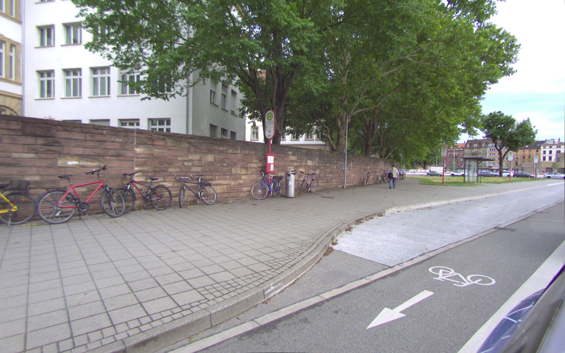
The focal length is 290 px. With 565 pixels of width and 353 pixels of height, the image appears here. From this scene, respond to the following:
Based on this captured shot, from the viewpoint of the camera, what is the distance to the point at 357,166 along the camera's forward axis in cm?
2064

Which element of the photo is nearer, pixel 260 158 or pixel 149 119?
pixel 260 158

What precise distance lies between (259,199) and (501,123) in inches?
2124

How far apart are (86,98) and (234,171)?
51.1 ft

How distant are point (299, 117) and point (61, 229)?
16.4 meters

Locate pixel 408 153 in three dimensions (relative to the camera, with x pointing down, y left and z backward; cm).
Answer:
(-311, -2088, -4695)

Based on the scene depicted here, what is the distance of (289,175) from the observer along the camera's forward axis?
42.5ft

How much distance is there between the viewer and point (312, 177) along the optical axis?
1518 cm

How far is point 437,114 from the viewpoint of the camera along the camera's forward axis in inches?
1044

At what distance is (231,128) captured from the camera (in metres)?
25.2

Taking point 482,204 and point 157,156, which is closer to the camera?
point 157,156

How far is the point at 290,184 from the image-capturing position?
40.4 feet

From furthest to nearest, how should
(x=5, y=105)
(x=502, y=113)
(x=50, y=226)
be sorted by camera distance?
(x=502, y=113) → (x=5, y=105) → (x=50, y=226)

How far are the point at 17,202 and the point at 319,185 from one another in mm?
12571

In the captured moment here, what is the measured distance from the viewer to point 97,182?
7282mm

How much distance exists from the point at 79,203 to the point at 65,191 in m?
0.38

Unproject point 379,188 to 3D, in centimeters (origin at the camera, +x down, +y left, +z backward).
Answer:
(94, -658, -1909)

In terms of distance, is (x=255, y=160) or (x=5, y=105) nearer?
(x=255, y=160)

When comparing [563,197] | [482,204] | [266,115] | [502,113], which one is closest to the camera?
[266,115]

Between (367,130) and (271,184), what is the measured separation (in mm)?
20393

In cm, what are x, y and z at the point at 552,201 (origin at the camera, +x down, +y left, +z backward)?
(150, -1487, -1588)

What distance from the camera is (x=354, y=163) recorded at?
20.1 metres

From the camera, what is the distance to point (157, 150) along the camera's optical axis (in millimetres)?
8784
